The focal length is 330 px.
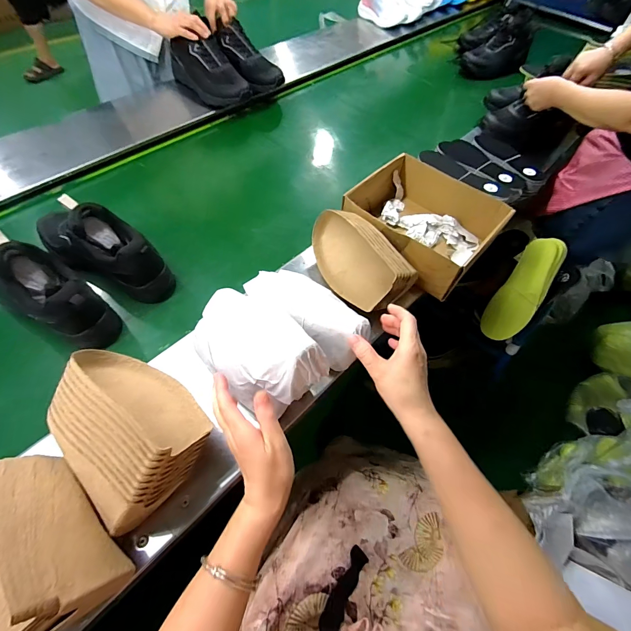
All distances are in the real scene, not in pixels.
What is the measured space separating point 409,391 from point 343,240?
0.362m

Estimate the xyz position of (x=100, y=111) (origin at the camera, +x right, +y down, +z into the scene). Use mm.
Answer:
(-687, -651, 1065)

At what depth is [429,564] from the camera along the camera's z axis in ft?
1.892

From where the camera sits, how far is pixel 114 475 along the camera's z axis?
37.0cm

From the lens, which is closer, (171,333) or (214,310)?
(214,310)

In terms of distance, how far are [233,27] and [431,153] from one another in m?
0.693

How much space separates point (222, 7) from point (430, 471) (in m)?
1.217

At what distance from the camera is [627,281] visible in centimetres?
143.3

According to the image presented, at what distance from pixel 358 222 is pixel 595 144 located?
711 mm

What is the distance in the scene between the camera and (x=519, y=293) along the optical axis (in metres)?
0.857

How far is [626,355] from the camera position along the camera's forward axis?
1208 mm

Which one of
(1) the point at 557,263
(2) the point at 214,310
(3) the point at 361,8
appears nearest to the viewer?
(2) the point at 214,310

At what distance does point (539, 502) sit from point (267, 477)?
0.682 m

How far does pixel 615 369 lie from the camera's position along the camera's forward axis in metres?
1.262

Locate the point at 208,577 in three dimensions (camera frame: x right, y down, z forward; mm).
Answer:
(-104, 254, 324)

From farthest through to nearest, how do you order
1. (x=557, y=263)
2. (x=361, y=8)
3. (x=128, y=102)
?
(x=361, y=8), (x=128, y=102), (x=557, y=263)

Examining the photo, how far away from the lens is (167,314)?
0.640 meters

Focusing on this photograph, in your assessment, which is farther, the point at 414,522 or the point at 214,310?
the point at 414,522

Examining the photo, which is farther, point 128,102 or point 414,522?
point 128,102

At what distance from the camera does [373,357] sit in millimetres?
387

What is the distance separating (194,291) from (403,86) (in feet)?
4.608

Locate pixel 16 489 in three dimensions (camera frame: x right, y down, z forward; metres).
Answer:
(-0.323, 0.188, 0.361)

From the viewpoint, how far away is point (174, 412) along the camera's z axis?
17.94 inches
